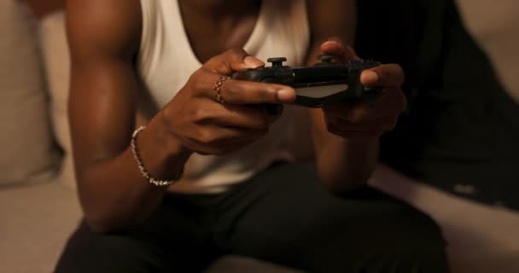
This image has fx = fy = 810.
Is it the silver bracelet at (142, 165) or the black game controller at (317, 80) that's closer to the camera? -> black game controller
Across, is the silver bracelet at (142, 165) bigger than 10 cm? Return a boolean. -> false
how long the black game controller at (317, 80) in real life
Report lengths in cm. Number only. -> 14.2
